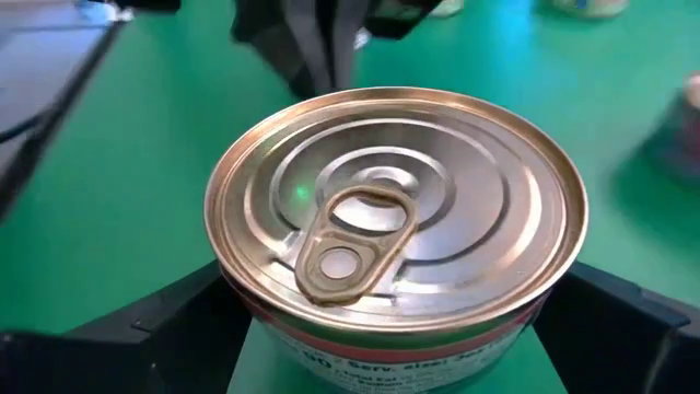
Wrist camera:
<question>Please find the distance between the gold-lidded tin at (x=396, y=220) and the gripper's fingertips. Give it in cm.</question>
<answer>approx. 3.0 cm</answer>
